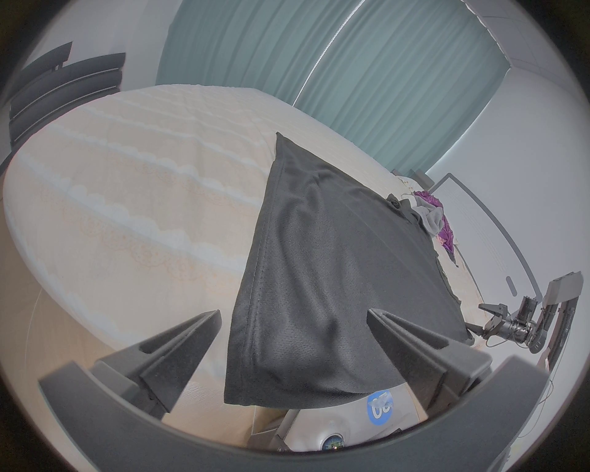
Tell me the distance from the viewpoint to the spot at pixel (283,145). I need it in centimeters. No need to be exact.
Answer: 28 centimeters
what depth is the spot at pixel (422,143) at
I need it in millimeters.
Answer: 1316 millimeters
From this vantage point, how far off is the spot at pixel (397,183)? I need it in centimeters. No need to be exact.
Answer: 98 centimeters
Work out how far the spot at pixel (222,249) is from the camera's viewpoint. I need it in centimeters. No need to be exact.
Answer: 12 centimeters
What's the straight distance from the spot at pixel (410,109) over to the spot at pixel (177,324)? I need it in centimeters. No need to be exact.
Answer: 205 centimeters
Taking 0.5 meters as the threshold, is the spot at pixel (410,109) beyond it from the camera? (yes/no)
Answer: Yes
